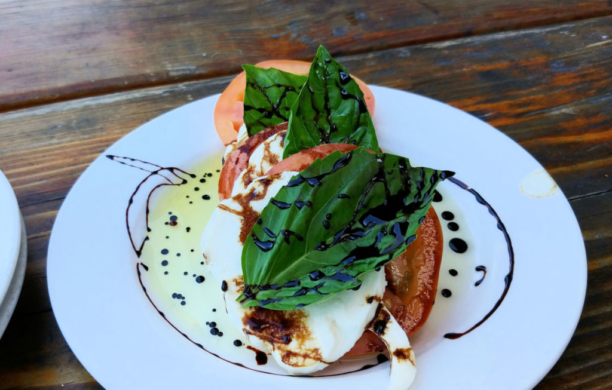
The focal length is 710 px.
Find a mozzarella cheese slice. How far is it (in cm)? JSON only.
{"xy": [291, 326], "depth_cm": 25.7}
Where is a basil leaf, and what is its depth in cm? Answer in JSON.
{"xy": [333, 228], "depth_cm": 25.5}
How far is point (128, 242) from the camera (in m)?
0.31
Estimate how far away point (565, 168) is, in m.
0.37
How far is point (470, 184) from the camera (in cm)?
33.8
